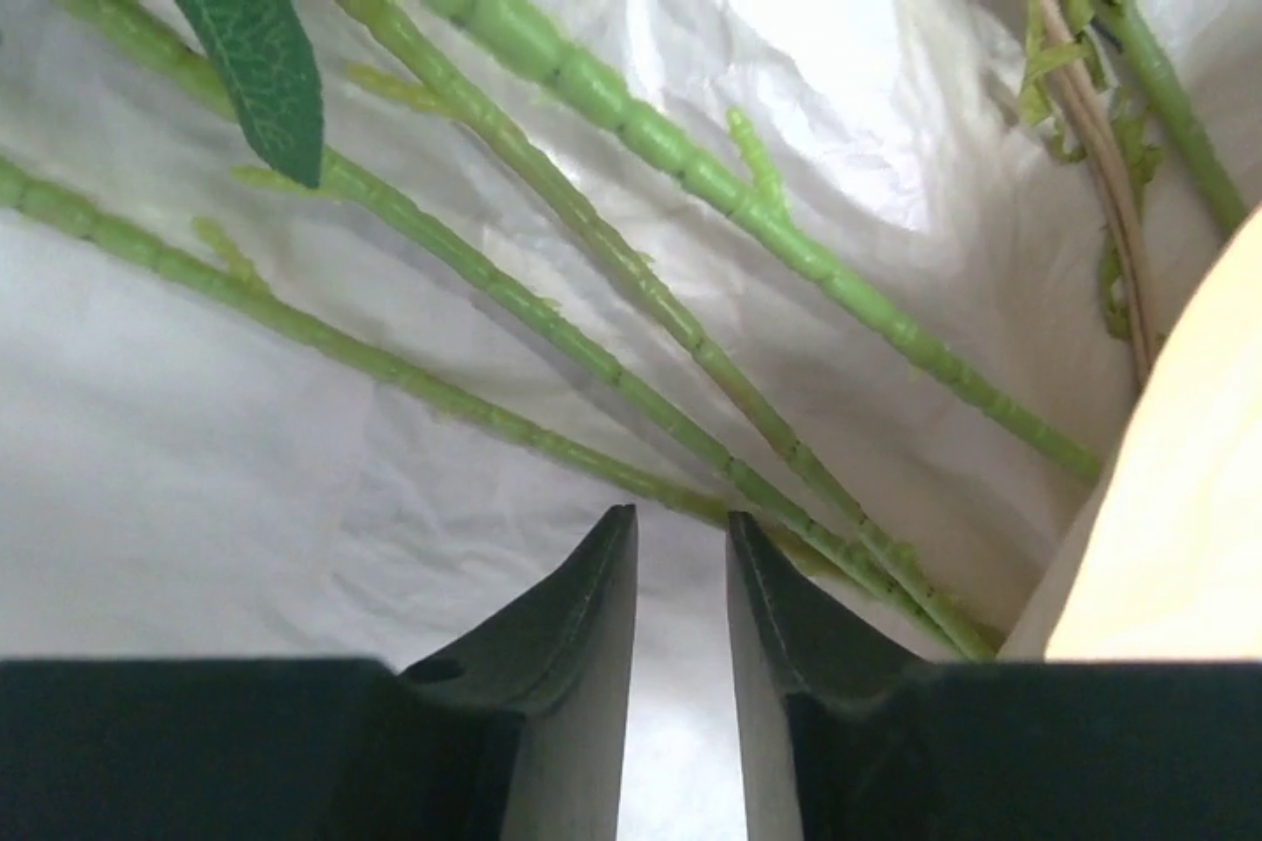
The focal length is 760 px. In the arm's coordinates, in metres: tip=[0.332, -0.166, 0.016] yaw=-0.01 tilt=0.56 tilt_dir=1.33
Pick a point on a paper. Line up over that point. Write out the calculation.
Paper: at (214, 503)
Where the gripper would land: (677, 496)
Offset right in the image ≈ -0.094 m
Offset up in the image ≈ 0.002 m
Image right, in the arm's axes = (cos(yaw), sin(yaw)) = (cos(-0.01), sin(-0.01)) = (1.000, -0.010)
Image up, in the arm's axes = (-sin(yaw), cos(yaw)) = (0.010, 1.000)
Move = offset right × image right + offset up × image up = -0.094 × (1.000, -0.010) + 0.002 × (0.010, 1.000) = (-0.094, 0.003) m
New position = tip + move = (0.332, -0.166) + (-0.094, 0.003) = (0.238, -0.163) m
Distance to move = √((-0.094)² + 0.003²) = 0.094 m
Lined up already (within 0.02 m)? 0.094 ≥ 0.02, so no
